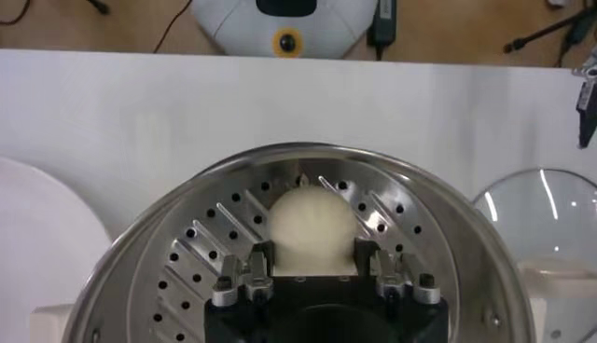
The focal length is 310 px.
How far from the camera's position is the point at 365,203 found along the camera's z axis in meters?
0.256

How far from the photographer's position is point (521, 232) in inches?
17.03

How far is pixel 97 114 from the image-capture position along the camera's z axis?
1.191 feet

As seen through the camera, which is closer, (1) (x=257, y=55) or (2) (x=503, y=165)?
(2) (x=503, y=165)

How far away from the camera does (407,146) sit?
0.407m

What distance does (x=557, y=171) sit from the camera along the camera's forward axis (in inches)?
17.10

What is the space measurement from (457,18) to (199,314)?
1321 millimetres

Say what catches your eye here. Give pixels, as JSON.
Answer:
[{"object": "bun", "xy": [309, 226]}]

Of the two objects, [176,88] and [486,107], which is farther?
[486,107]

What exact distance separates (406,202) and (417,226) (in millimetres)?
24

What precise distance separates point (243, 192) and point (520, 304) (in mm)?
206

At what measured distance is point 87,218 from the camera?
0.352 m

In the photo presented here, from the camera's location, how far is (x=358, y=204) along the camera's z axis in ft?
0.851

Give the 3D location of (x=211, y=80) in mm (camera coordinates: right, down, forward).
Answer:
(-110, -119, 376)

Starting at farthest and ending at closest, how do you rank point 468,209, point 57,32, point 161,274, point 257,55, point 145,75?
point 57,32 → point 257,55 → point 145,75 → point 161,274 → point 468,209

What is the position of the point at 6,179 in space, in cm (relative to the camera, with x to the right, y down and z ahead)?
(-33.3, 0.2, 34.5)

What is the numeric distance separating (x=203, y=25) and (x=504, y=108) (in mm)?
837

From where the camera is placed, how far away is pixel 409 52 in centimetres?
113.6
